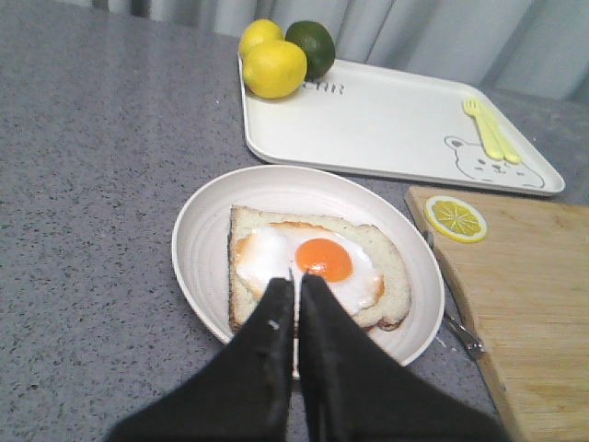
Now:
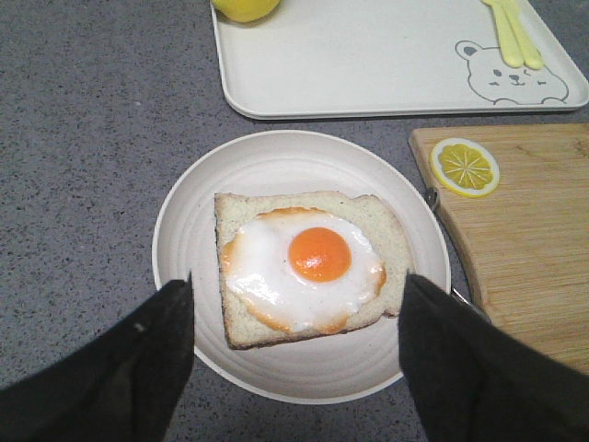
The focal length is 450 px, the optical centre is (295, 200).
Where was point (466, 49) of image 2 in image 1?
[453, 142]
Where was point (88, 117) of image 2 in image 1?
[126, 142]
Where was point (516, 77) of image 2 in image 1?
[498, 167]
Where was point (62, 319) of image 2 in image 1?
[74, 290]
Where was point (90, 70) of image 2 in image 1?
[132, 112]
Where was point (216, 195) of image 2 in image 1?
[233, 206]
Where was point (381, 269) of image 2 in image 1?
[380, 281]
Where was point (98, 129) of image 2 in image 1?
[132, 152]
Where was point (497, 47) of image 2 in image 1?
[480, 144]
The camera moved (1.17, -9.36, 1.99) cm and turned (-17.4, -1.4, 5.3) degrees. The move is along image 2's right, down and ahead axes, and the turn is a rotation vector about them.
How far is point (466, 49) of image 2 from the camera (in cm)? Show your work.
Match in image 1: (453, 142)
Lens distortion: small
Without the rotation = (453, 142) rotated by (17.4, 1.4, -5.3) degrees = (468, -26)
Disparity in y = -26 − 49 = -75 px
Pixels from centre = -26 − 200 = -226 px
Depth = (focal length × move down − pixels from centre × move ahead) / disparity = (450 × (-9.36) − (-226) × 1.99) / (-75) = (-4212 − (-449.74)) / (-75) = -3762.26 / (-75) = 50.2 cm
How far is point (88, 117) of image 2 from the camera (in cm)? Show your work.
Match in image 1: (126, 142)
Lens distortion: small
Without the rotation = (126, 142) rotated by (17.4, 1.4, -5.3) degrees = (113, 12)
Disparity in y = 12 − 117 = -105 px
Pixels from centre = 12 − 200 = -188 px
Depth = (focal length × move down − pixels from centre × move ahead) / disparity = (450 × (-9.36) − (-188) × 1.99) / (-105) = (-4212 − (-374.12)) / (-105) = -3837.88 / (-105) = 36.6 cm
